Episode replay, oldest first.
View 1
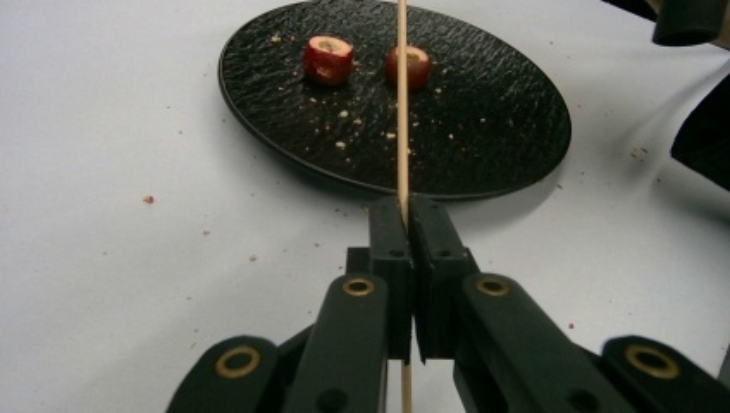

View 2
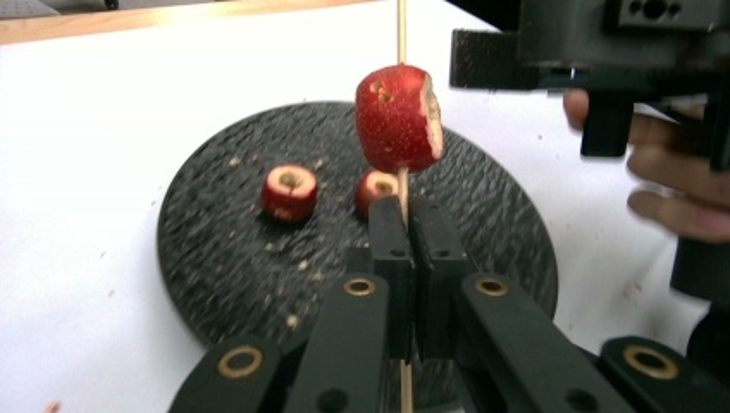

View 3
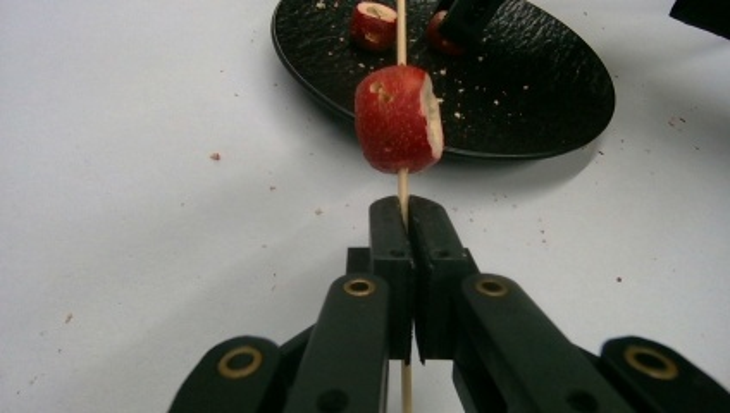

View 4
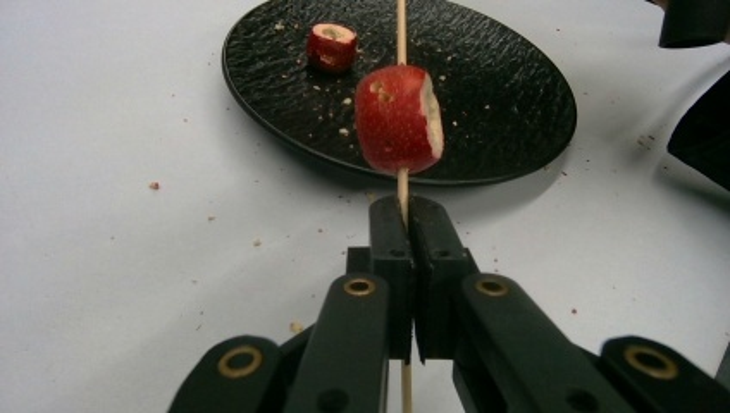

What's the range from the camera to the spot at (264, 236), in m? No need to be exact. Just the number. 0.16
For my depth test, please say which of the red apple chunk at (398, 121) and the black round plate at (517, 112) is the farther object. black round plate
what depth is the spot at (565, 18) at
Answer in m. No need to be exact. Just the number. 0.36
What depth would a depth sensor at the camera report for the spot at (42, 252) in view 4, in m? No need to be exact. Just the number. 0.14
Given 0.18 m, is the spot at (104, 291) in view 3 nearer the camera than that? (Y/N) Y
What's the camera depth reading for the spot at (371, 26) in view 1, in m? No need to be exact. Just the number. 0.28
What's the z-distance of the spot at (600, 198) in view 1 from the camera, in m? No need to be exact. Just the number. 0.21
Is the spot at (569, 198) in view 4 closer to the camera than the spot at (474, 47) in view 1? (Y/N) Y
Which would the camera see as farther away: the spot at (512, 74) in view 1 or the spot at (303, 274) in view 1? spot at (512, 74) in view 1
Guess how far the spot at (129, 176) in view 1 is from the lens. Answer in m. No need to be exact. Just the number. 0.17
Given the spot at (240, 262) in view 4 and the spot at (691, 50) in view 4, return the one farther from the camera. spot at (691, 50) in view 4
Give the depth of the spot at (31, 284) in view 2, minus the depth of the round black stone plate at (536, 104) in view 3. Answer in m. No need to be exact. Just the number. -0.05
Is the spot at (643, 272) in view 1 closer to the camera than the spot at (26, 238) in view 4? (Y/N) N
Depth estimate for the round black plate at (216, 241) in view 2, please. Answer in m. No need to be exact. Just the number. 0.18
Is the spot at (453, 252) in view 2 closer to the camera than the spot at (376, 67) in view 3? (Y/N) Y
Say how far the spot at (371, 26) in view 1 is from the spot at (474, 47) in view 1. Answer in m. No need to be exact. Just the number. 0.08
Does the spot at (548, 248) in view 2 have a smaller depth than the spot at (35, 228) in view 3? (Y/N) N
